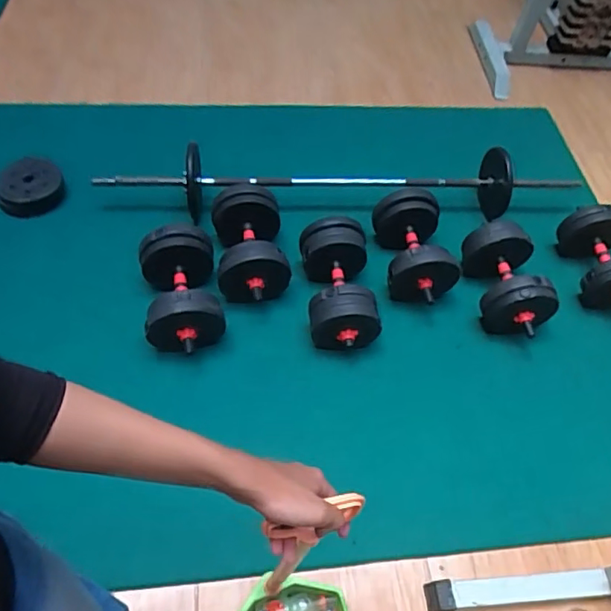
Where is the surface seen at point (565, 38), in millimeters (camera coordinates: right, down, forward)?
(910, -933, 1892)

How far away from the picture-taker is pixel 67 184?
1.590 m

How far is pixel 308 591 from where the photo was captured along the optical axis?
3.548ft

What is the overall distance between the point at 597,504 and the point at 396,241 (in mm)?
846

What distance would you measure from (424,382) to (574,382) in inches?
15.13

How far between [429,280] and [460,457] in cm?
47.9

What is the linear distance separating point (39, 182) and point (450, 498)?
4.725ft

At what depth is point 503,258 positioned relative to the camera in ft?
4.850

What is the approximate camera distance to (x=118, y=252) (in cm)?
155.3

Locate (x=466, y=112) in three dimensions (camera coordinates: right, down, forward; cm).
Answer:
(54.4, -65.1, 182.5)

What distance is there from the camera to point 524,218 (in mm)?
1681

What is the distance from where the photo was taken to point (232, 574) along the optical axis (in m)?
1.121

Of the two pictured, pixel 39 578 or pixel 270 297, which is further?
pixel 270 297

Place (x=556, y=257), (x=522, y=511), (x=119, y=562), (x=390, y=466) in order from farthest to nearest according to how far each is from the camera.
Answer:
(x=556, y=257)
(x=390, y=466)
(x=522, y=511)
(x=119, y=562)

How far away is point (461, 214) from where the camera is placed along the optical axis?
1717mm

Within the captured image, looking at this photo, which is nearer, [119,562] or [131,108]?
[119,562]

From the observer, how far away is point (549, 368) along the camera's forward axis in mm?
1435

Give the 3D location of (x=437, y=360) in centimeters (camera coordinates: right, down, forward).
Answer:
(36.5, 15.2, 150.3)

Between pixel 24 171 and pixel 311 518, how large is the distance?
1.491 m

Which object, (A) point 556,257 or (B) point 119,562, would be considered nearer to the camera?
(B) point 119,562

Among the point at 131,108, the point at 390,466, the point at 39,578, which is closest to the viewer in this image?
the point at 39,578

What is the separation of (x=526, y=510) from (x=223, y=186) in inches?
46.40

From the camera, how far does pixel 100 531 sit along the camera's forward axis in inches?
41.56
